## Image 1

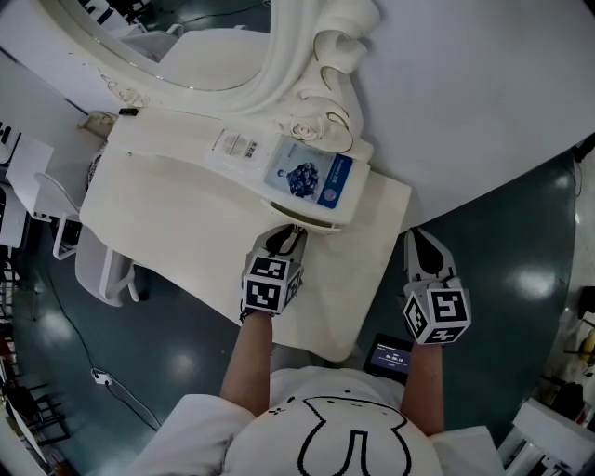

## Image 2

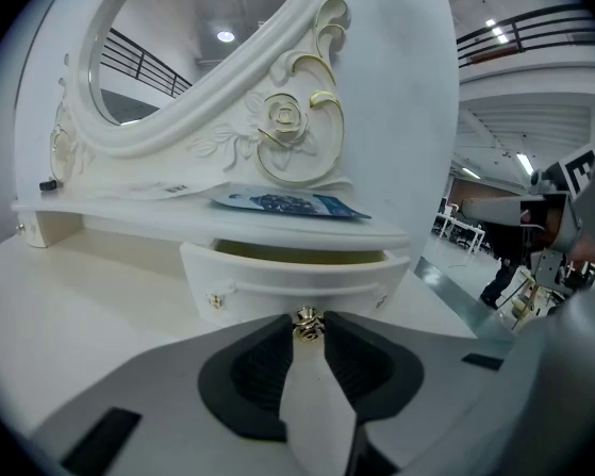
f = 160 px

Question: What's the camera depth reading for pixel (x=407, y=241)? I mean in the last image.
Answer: About 4.9 inches.

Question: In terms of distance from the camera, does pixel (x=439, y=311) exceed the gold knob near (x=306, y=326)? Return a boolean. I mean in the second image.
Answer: True

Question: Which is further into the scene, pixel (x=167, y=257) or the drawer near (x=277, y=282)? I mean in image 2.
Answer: Pixel (x=167, y=257).

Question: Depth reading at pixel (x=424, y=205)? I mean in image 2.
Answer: About 12.2 inches.

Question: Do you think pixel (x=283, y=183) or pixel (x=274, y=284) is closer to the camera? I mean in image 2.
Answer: Pixel (x=274, y=284).

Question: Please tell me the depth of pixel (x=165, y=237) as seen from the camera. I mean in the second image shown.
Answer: About 8.7 inches.

